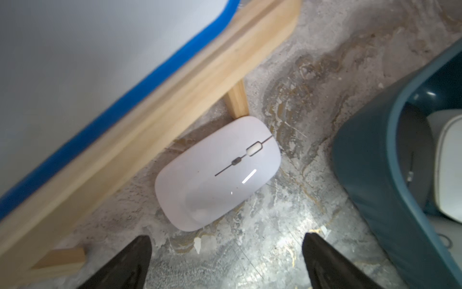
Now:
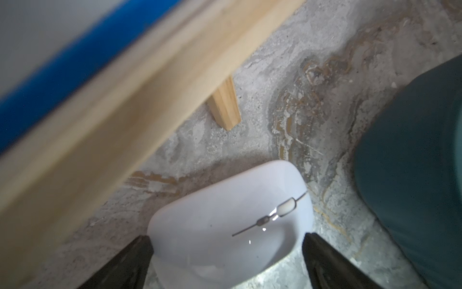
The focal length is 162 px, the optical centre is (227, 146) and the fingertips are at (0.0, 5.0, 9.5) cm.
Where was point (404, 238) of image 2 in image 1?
[368, 210]
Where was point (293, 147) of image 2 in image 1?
[281, 128]
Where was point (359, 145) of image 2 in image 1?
[338, 131]
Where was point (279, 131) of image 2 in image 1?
[271, 114]
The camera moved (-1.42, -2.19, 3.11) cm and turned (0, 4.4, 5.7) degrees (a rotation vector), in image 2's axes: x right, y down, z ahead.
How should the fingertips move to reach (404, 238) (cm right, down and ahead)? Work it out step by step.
In image 1: (368, 210)
Lens distortion: small
Without the rotation = (368, 210) rotated by (0, -4.4, -5.7) degrees = (353, 193)
Parallax in x = 353 − 404 = -51 px
Pixels from centre = 353 − 227 = 126 px
Depth = (focal length × move right − pixels from centre × move ahead) / parallax = (162 × (-1.42) − 126 × 3.11) / (-51) = (-230.04 − 391.86) / (-51) = -621.9 / (-51) = 12.2 cm
Right of the camera ≈ 13.5 cm
Down from the camera ≈ 6.4 cm
From the fingertips = (right, down, depth) − fingertips = (13.5, 6.4, 12.2) − (0.0, 5.0, 9.5) = (13.5, 1.4, 2.7) cm
Between the fingers? no
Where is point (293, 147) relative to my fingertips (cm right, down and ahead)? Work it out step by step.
In image 1: (281, 128)
Lens distortion: small
Without the rotation = (281, 128) rotated by (0, -4.4, -5.7) degrees = (266, 124)
Parallax in x = 266 − 293 = -27 px
Pixels from centre = 266 − 227 = 39 px
Depth = (focal length × move right − pixels from centre × move ahead) / parallax = (162 × (-1.42) − 39 × 3.11) / (-27) = (-230.04 − 121.29) / (-27) = -351.33 / (-27) = 13.0 cm
Right of the camera = (x − centre x) × depth / focal length = (293 − 227) × 13.0 / 162 = 5.3 cm
Down from the camera = (y − centre y) × depth / focal length = (147 − 146) × 13.0 / 162 = 0.1 cm
From the fingertips = (right, down, depth) − fingertips = (5.3, 0.1, 13.0) − (0.0, 5.0, 9.5) = (5.3, -4.9, 3.5) cm
Between the fingers? no
